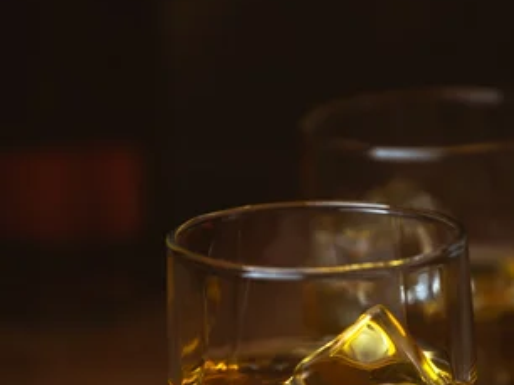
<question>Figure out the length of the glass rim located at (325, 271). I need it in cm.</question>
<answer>Judging from the image, the glass rim located at (325, 271) is about 7.8 centimeters long.</answer>
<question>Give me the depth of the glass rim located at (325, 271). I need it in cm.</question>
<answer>Seen from the camera, the glass rim located at (325, 271) lies at a depth of 70.6 centimeters.</answer>
